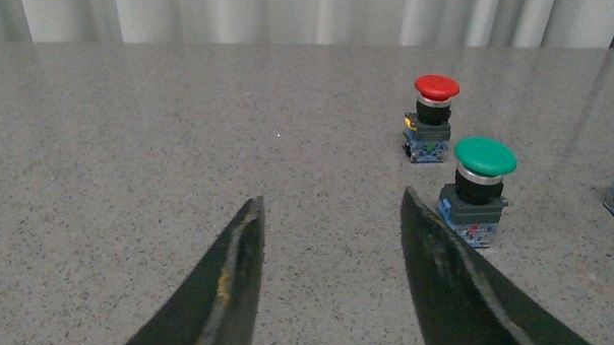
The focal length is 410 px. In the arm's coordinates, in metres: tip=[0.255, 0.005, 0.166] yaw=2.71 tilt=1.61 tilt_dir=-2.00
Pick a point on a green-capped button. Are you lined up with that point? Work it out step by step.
Green-capped button: pixel (484, 155)
Where the gripper would land if lowered vertically: below the picture
Gap right in the picture ~ 0.118 m
Gap up in the picture ~ 0.137 m
Picture right, in the arm's axes = (cos(yaw), sin(yaw)) = (cos(2.71), sin(2.71)) = (-0.908, 0.418)
Picture up, in the arm's axes = (-sin(yaw), cos(yaw)) = (-0.418, -0.908)
Move = gap right * picture right + gap up * picture up = 0.118 * (-0.908, 0.418) + 0.137 * (-0.418, -0.908) = (-0.164, -0.075) m
Target = tip + move = (0.255, 0.005) + (-0.164, -0.075) = (0.091, -0.070) m
Length of the move = sqrt((-0.164)**2 + (-0.075)**2) = 0.180 m
Lined up (within 0.02 m)? 0.180 >= 0.02, so no
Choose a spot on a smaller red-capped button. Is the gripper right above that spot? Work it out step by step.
Smaller red-capped button: pixel (436, 88)
Where the gripper would land if lowered vertically: below the picture
Gap right in the picture ~ 0.118 m
Gap up in the picture ~ 0.236 m
Picture right, in the arm's axes = (cos(yaw), sin(yaw)) = (cos(2.71), sin(2.71)) = (-0.908, 0.418)
Picture up, in the arm's axes = (-sin(yaw), cos(yaw)) = (-0.418, -0.908)
Move = gap right * picture right + gap up * picture up = 0.118 * (-0.908, 0.418) + 0.236 * (-0.418, -0.908) = (-0.206, -0.165) m
Target = tip + move = (0.255, 0.005) + (-0.206, -0.165) = (0.049, -0.160) m
Length of the move = sqrt((-0.206)**2 + (-0.165)**2) = 0.264 m
Lined up (within 0.02 m)? 0.264 >= 0.02, so no
